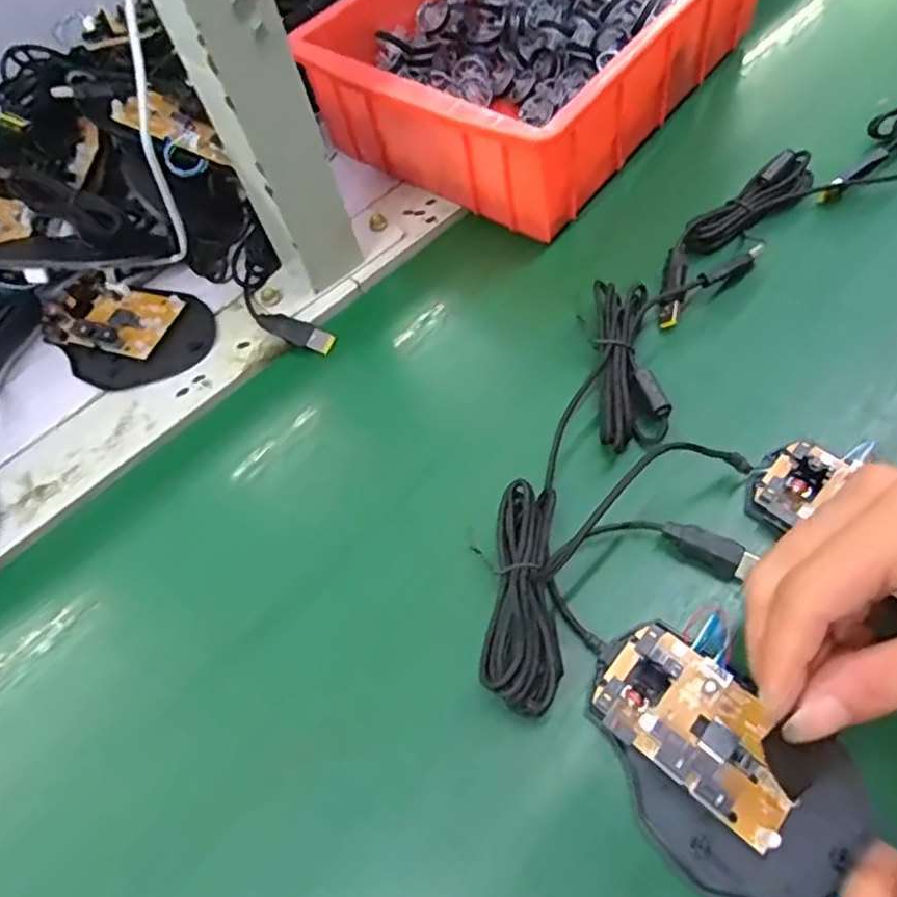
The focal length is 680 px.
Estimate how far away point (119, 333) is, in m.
0.398
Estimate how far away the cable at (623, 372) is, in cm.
36.2
